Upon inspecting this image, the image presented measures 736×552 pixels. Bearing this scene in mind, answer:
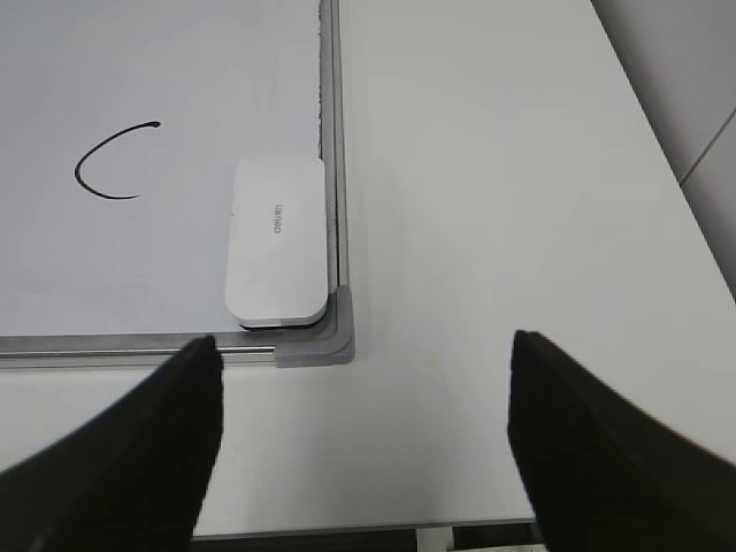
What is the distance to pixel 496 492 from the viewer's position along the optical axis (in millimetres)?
311

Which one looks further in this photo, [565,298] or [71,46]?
[71,46]

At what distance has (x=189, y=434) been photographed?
3.86 inches

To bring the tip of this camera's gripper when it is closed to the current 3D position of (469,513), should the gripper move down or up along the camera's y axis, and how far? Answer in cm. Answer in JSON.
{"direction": "down", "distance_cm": 11.3}

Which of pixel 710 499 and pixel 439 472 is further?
pixel 439 472

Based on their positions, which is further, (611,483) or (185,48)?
(185,48)

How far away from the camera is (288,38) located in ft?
1.730

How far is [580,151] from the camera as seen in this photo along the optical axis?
0.470m

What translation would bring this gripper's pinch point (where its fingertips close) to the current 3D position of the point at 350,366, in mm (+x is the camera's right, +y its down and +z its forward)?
(-11, 44, 229)

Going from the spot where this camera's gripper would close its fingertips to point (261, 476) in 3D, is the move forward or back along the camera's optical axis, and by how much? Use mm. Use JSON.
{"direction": "forward", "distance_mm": 189}

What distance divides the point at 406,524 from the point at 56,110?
15.91 inches

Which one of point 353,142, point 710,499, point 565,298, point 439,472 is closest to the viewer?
point 710,499

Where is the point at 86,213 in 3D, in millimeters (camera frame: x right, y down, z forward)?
(-198, -29, 397)

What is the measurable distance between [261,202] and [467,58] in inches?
10.77

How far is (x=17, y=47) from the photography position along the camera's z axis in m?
0.499

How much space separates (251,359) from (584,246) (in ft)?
0.817

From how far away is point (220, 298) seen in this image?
36.4cm

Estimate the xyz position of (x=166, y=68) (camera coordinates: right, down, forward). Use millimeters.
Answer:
(-177, -162, 493)

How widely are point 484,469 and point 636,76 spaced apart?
1.351 ft

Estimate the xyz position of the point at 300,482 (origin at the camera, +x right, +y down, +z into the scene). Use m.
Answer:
(-0.038, 0.124, 0.309)

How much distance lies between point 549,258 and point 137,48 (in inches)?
15.62

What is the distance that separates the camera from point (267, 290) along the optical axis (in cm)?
33.9

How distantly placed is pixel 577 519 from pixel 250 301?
0.265m

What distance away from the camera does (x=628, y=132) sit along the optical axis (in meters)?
0.486

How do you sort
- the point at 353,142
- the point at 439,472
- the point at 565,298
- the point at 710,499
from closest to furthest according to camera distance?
the point at 710,499, the point at 439,472, the point at 565,298, the point at 353,142

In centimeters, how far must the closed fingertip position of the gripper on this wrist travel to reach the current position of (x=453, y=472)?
22.3

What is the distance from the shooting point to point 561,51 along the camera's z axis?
1.802 feet
